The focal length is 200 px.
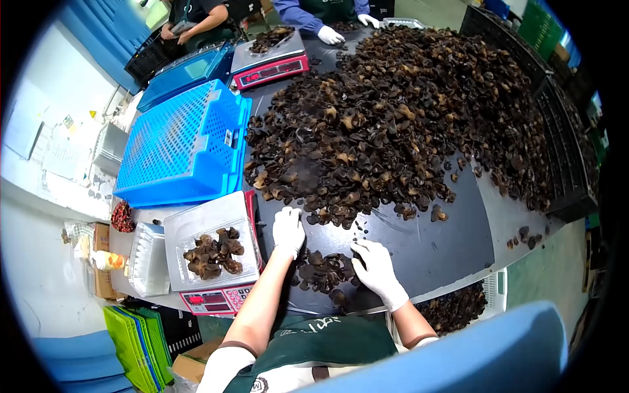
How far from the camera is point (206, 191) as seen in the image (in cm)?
55.6

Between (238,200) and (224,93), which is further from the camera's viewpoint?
(224,93)

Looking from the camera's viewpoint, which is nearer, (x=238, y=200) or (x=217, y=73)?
(x=238, y=200)

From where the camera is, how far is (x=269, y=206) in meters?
0.560

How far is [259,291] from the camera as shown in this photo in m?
0.369

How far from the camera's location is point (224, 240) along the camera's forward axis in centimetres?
41.7

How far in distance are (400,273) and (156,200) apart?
0.848m

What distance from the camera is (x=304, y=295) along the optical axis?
47.5cm

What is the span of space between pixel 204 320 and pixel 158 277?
3.906ft

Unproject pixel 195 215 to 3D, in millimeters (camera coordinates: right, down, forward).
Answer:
(-298, 44, 476)

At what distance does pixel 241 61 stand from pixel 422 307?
1325 millimetres

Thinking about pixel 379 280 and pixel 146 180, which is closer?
pixel 379 280

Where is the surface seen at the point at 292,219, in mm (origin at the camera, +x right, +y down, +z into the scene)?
(-36, 49, 489)

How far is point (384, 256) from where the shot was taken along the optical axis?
41.8 cm

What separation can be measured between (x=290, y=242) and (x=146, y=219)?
0.654 metres

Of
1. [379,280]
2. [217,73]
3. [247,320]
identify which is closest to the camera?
[247,320]

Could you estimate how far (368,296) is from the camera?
0.457 metres

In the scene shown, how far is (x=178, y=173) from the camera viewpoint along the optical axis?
1.511 ft

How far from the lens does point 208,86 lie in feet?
1.767

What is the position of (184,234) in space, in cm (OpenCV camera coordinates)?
(-33.2, 9.5, 46.5)

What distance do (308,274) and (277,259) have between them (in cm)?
9.0

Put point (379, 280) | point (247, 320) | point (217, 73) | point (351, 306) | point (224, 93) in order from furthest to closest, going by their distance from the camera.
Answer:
1. point (217, 73)
2. point (224, 93)
3. point (351, 306)
4. point (379, 280)
5. point (247, 320)

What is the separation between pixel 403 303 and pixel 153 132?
0.902 metres
